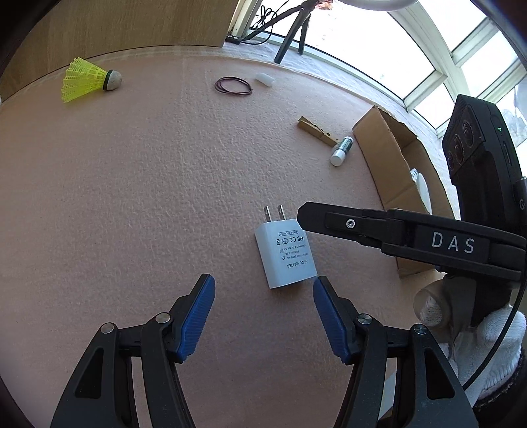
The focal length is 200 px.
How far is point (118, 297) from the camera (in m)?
0.11
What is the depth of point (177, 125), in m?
0.17
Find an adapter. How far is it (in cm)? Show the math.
Location: (285, 256)
Opposite edges: (276, 220), (293, 282)
Apparent size = sqrt((293 - 276)^2 + (282 - 220)^2) = 64 px
True size: about 4.7 cm
Distance from the camera = focal length * true size / apparent size = 200 * 4.7 / 64 = 14.7 cm
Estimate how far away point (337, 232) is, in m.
0.12
